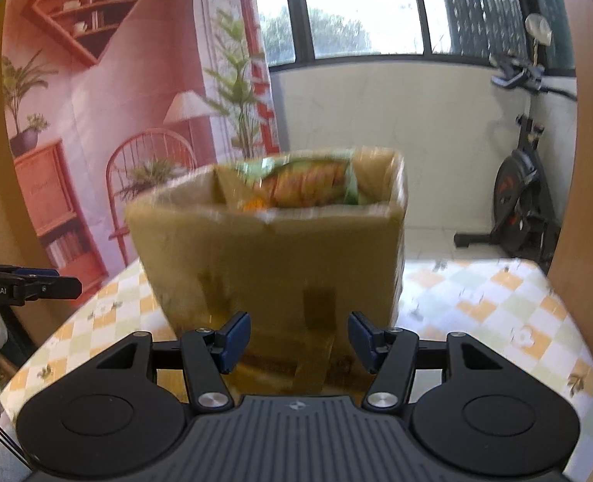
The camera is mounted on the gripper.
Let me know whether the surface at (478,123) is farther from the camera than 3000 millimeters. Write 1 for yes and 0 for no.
0

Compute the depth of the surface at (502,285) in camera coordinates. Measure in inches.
15.6 inches

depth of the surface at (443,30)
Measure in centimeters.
119.1 centimeters

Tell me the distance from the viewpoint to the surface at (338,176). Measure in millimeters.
282 millimeters

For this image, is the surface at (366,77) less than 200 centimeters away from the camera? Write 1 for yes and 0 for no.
1

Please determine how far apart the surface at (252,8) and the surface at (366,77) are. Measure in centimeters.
72.4 centimeters

